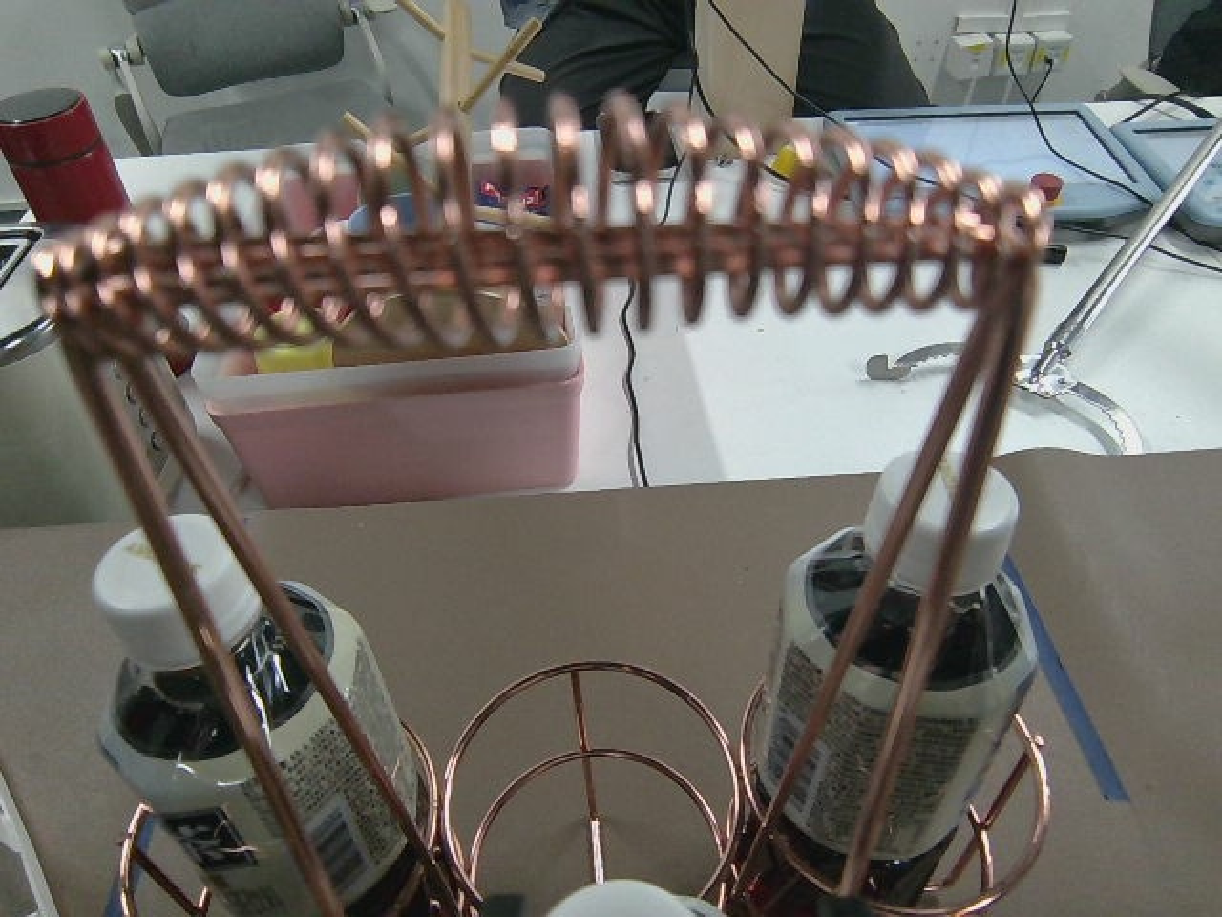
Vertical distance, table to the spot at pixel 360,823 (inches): 5.3
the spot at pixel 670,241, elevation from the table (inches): 12.5
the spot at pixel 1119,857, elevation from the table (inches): 0.0
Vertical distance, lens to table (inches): 14.1
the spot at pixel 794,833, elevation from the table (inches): 4.2
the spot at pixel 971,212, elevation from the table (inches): 12.5
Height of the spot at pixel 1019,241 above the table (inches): 12.4
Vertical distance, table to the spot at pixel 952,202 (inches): 12.5
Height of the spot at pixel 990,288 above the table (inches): 12.2
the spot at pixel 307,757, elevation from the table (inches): 6.6
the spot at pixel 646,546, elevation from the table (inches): 0.0
